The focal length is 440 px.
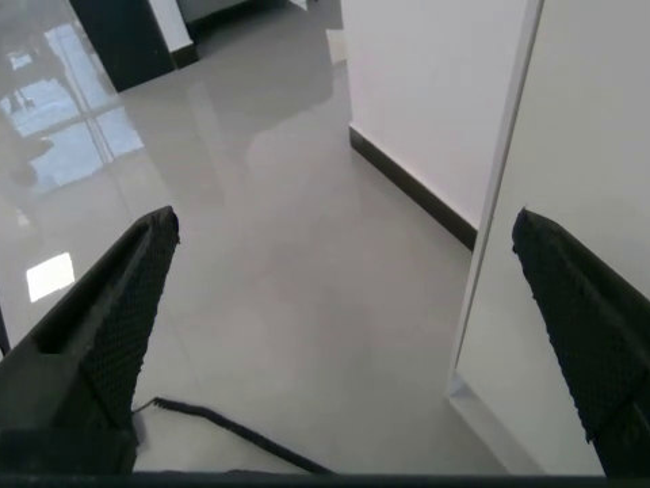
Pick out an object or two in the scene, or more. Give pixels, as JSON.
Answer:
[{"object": "white panel", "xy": [645, 136]}]

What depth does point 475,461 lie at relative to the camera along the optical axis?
0.599 m

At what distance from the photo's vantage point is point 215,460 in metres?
0.646

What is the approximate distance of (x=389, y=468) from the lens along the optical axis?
62.8 cm

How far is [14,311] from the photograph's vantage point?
2.856 feet
